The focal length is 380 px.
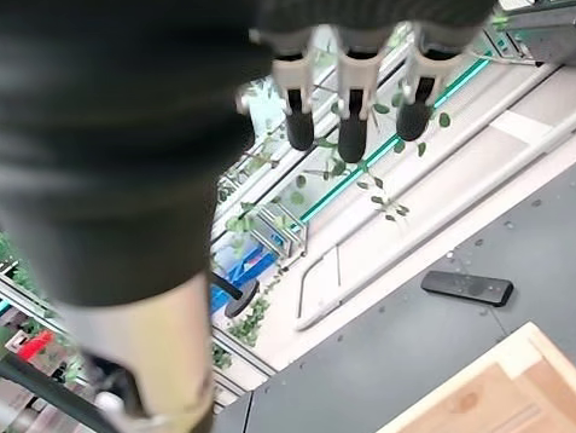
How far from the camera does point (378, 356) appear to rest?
24.59 inches

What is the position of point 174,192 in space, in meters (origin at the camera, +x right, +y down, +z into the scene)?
(-0.018, -0.004, 0.063)

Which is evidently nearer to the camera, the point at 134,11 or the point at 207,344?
the point at 134,11

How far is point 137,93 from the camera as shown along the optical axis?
5.4 centimetres

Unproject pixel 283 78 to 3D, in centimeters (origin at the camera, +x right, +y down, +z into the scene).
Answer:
(-0.2, -4.9, 14.0)

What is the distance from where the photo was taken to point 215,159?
0.216 ft

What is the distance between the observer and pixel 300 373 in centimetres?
75.6

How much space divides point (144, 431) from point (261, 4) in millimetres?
94

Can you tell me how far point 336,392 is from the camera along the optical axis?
65.1 cm

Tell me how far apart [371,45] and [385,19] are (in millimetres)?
59

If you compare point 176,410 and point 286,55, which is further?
point 286,55

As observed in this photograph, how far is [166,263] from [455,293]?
0.58 meters

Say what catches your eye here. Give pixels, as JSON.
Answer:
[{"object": "black remote", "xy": [466, 286]}, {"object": "wooden basket", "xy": [488, 415]}]

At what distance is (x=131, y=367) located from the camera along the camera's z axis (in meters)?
0.08

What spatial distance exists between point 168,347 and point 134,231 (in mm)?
30

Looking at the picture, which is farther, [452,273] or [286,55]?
[452,273]

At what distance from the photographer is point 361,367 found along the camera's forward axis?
2.093ft

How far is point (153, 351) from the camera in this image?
0.08 metres
